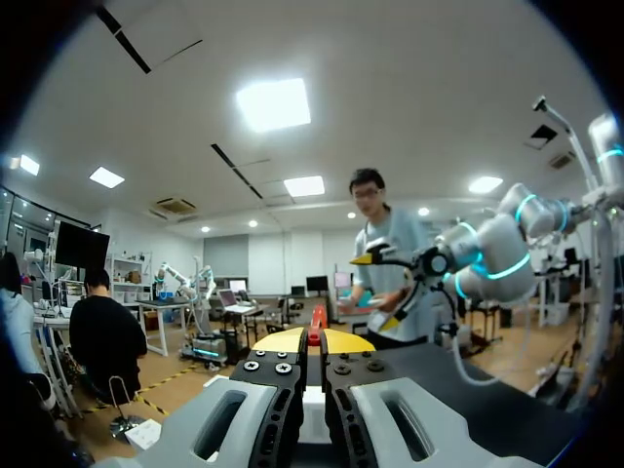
How far away from the viewer does the spot at pixel [188, 119] sit?
Around 1.5 meters.
Estimate how far from the lens the spot at pixel [207, 164] is.
Around 2.3 meters.
What's the as-the-crow-flies distance from the spot at pixel [411, 276] to the spot at pixel [207, 164]?
Around 2.8 meters.
How far apart are the spot at pixel [188, 119] and the spot at pixel [158, 336] in real space, point to point?
Around 3.5 meters.
